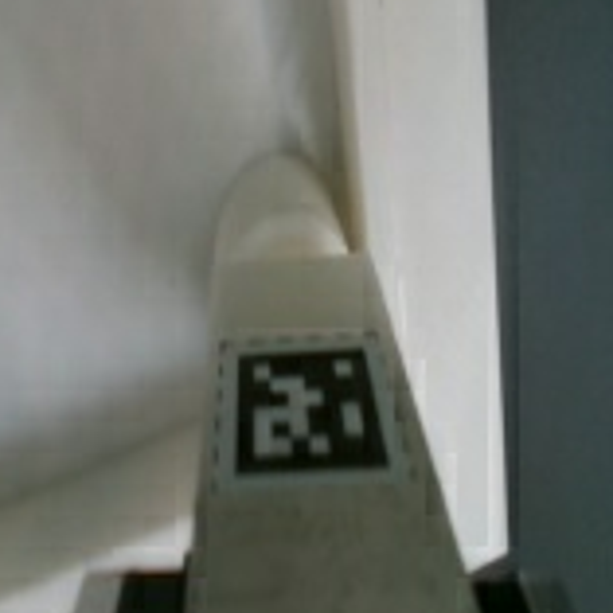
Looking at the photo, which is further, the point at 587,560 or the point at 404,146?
the point at 587,560

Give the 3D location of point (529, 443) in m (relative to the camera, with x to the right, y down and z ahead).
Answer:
(0.065, 0.022, 0.184)

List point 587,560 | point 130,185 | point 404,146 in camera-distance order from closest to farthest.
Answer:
point 404,146
point 130,185
point 587,560

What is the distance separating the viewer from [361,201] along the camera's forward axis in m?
0.134

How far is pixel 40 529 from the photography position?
15.5cm

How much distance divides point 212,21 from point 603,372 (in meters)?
0.123

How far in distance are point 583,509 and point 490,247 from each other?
0.266ft

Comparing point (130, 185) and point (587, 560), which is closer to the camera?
point (130, 185)

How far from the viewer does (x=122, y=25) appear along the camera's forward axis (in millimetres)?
142

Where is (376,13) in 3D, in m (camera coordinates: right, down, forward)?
(0.014, -0.033, 0.123)

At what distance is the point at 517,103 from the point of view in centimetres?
16.1

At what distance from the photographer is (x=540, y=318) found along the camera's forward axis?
175mm

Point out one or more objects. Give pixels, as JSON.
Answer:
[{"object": "small white table leg", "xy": [310, 447]}]

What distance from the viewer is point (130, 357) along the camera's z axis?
160 mm

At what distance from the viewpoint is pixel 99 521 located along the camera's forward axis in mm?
151

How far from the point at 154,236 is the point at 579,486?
13.1 centimetres

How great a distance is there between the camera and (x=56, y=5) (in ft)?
0.457

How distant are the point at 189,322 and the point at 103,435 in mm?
30
